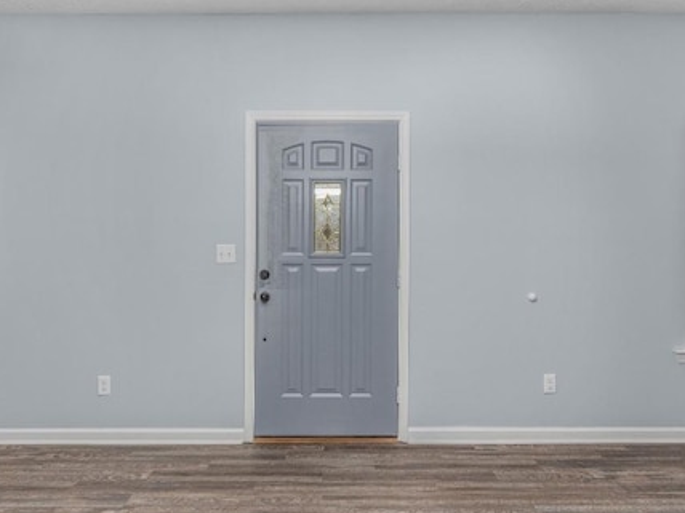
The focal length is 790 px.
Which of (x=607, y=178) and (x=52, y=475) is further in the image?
(x=607, y=178)

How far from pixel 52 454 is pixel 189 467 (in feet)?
2.91

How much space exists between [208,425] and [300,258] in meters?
1.17

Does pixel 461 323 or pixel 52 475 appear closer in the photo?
pixel 52 475

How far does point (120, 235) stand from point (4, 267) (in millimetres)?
735

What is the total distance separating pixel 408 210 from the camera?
4.85m

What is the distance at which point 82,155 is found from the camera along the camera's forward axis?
483 centimetres

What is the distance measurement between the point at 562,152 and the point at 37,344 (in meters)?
3.40

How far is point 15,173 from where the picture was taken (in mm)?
4813

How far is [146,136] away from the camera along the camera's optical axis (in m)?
4.84

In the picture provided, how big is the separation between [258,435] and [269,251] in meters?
1.13

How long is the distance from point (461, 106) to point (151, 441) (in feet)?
9.13

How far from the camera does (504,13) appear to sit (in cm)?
489

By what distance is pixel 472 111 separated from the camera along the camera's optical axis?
488cm

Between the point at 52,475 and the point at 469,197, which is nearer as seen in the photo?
the point at 52,475

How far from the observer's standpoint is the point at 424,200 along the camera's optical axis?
4860mm

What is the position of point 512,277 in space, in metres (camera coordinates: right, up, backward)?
(1.04, -0.13, -4.86)

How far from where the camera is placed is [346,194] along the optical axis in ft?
16.0

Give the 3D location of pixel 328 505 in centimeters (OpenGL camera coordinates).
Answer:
(-6, -112, -355)

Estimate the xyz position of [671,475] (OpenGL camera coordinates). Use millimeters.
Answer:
(1689, -1127, -4093)

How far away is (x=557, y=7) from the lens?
15.7ft
